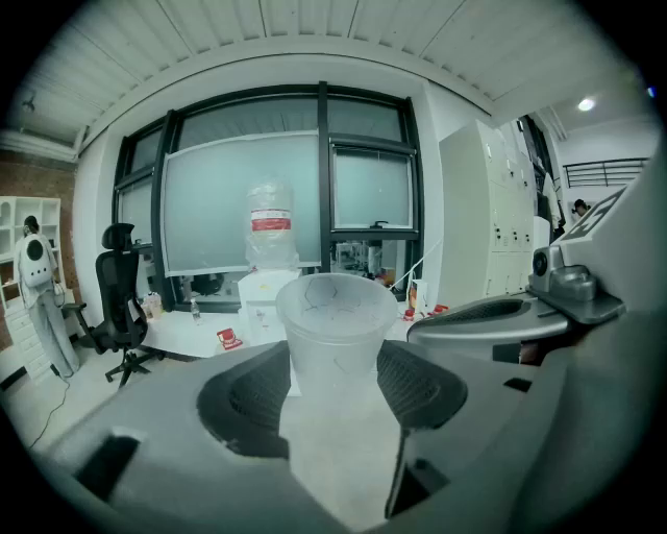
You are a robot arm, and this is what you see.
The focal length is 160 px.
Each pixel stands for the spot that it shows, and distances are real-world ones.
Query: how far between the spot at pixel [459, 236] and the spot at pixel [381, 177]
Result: around 0.840 m
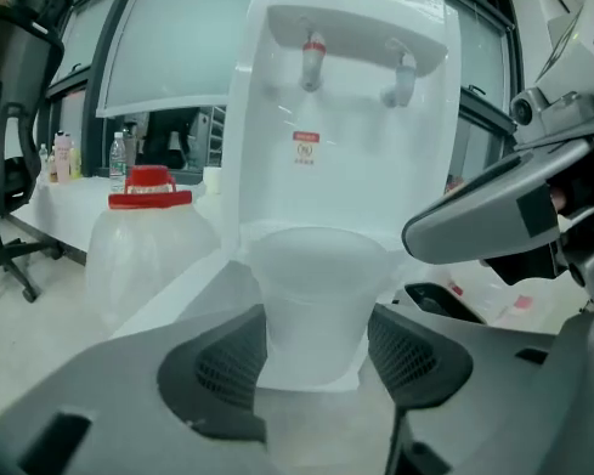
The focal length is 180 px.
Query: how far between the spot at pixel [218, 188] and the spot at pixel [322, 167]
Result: around 0.500 m
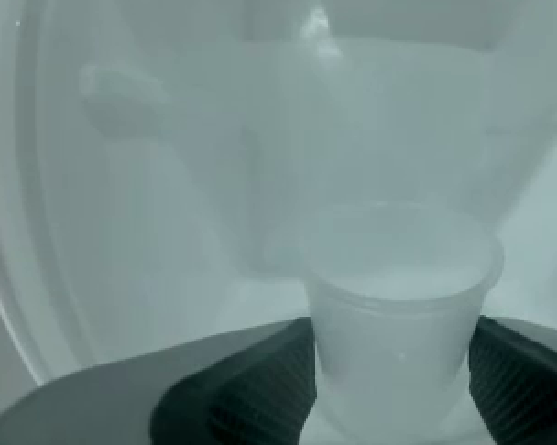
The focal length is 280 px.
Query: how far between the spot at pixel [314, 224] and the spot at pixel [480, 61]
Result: around 0.194 m
